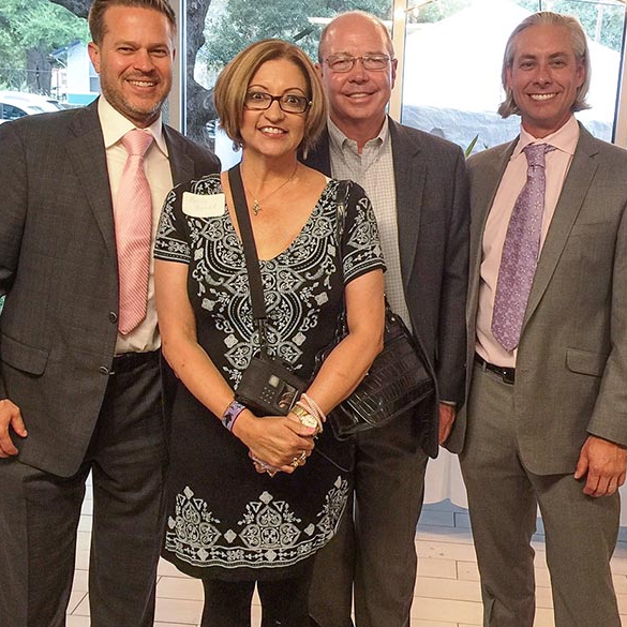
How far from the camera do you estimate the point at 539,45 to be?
2.01 m

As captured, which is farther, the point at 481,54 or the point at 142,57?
the point at 481,54

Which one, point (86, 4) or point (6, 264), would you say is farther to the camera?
point (86, 4)

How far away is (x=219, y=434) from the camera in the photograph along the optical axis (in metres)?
1.73

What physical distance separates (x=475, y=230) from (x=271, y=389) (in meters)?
0.78

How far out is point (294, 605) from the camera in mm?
1849

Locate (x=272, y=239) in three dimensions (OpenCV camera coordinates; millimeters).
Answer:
(-84, -152, 1714)

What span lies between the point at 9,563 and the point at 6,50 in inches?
134

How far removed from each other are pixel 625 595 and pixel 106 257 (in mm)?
2300

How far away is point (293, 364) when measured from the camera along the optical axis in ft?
5.59

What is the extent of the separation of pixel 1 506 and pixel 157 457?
379 mm

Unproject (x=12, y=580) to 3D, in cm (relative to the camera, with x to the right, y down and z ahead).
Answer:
(-72, 64, 198)

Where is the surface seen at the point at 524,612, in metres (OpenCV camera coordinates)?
(0.56, 0.79, 2.20)

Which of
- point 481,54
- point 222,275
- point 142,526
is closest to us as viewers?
point 222,275

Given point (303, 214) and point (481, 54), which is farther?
point (481, 54)

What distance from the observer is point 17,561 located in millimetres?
1957

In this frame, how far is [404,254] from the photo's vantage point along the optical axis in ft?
6.75

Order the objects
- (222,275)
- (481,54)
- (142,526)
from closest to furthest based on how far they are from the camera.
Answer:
(222,275) < (142,526) < (481,54)

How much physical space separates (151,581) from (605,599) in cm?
113

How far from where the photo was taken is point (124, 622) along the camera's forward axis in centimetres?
215

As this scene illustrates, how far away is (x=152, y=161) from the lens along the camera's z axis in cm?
202

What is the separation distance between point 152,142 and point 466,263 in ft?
2.75

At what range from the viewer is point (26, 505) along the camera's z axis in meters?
1.93
